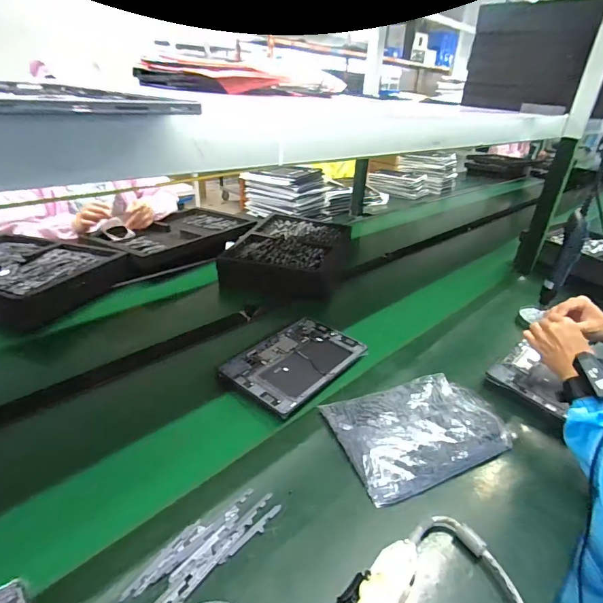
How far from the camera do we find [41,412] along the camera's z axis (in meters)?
0.67

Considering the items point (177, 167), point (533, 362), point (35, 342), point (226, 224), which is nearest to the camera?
point (177, 167)

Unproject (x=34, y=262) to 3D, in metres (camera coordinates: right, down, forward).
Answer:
(-0.643, -0.095, 0.970)

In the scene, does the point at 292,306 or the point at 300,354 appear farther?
the point at 292,306

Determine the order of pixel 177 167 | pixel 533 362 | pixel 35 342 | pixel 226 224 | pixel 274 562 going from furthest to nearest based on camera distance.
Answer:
pixel 226 224
pixel 35 342
pixel 533 362
pixel 274 562
pixel 177 167

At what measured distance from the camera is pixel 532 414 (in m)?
0.68

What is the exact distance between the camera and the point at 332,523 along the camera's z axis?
1.622 ft

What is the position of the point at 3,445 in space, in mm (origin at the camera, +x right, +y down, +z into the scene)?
(-485, 236, 654)

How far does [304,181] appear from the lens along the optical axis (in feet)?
4.50

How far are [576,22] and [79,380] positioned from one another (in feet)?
5.69

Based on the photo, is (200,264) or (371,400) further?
(200,264)

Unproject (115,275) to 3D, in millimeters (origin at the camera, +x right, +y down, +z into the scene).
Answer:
(-448, -62, 960)

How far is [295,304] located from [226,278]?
0.645 feet

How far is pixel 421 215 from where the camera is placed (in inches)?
71.57

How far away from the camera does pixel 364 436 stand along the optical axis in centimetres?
57.1

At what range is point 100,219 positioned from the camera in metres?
1.12

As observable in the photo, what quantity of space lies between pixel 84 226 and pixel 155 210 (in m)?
0.22

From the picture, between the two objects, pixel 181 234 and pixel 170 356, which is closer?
pixel 170 356

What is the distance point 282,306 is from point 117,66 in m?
0.83

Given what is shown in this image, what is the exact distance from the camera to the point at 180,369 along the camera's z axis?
76.6 cm

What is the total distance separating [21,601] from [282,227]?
3.395 feet

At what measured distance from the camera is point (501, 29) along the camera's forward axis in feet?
4.79

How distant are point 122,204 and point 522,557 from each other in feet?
4.52
